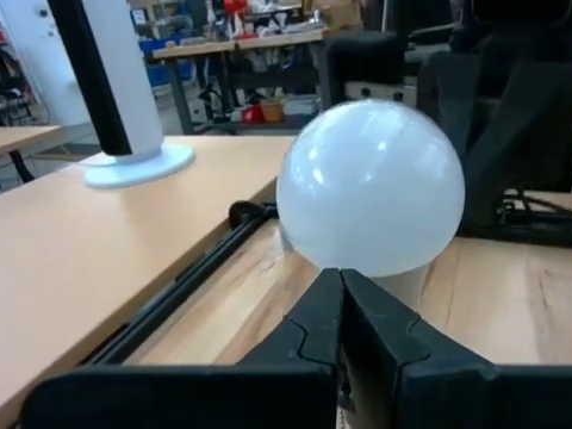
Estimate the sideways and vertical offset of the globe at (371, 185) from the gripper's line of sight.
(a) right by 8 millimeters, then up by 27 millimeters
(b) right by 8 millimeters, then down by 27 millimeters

(a)

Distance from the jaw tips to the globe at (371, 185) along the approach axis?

6 millimeters

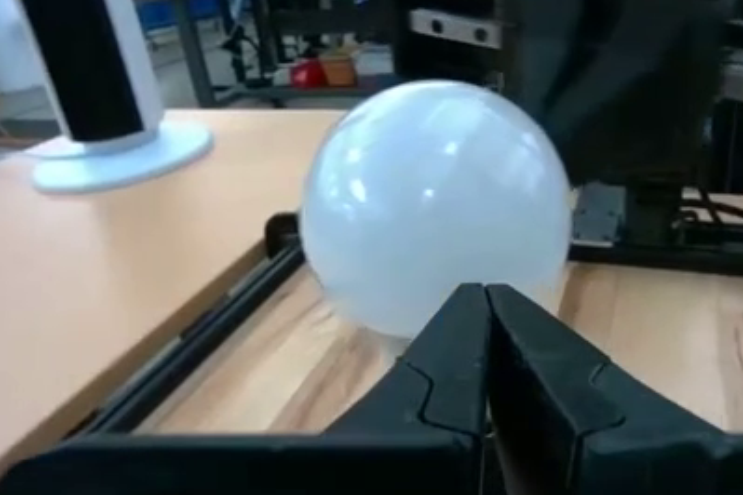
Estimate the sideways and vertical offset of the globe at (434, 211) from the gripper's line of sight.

left by 9 millimeters, then up by 14 millimeters

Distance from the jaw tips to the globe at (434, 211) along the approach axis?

14 millimeters

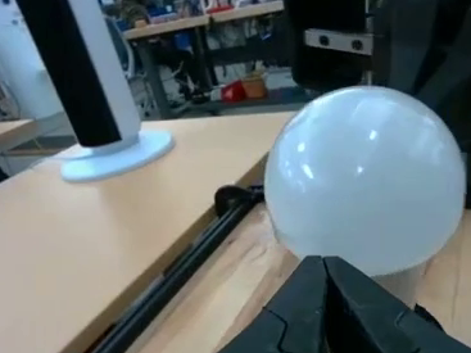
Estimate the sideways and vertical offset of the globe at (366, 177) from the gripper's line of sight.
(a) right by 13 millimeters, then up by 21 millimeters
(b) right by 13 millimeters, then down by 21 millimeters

(a)

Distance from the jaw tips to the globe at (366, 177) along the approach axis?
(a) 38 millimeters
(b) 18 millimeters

(b)

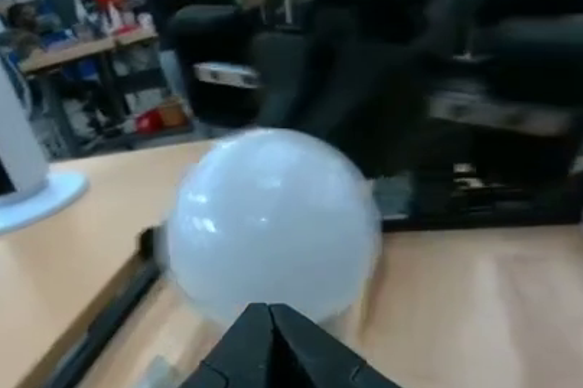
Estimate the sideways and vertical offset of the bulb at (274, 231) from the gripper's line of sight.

right by 2 millimeters, then up by 18 millimeters

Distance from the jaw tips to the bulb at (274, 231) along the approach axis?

15 millimeters

